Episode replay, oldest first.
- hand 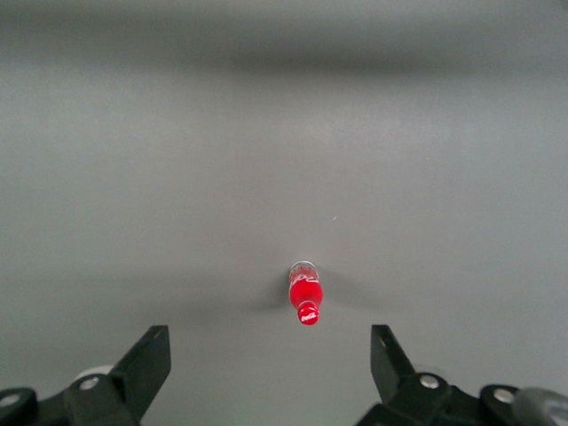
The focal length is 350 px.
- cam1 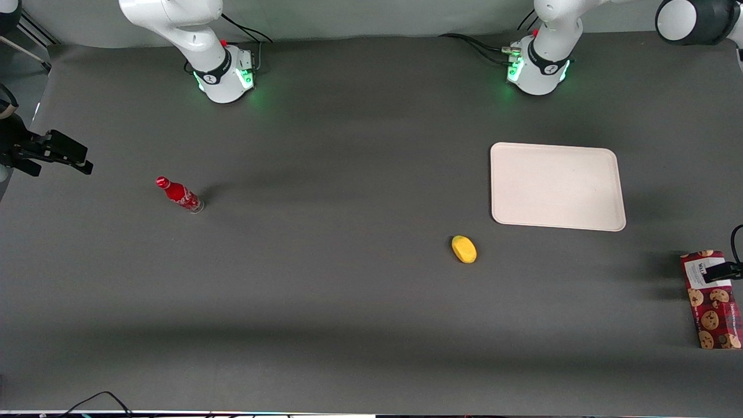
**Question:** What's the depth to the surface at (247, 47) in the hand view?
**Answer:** It's roughly 584 mm from the lens.

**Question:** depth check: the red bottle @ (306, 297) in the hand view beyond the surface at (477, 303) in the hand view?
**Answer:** no

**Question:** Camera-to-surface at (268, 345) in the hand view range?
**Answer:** Approximately 660 mm.

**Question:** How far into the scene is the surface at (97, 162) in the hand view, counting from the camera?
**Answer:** Depth: 610 mm.

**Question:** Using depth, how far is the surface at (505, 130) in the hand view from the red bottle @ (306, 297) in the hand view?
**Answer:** It's about 440 mm.

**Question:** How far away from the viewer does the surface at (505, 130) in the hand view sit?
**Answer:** Around 604 mm.

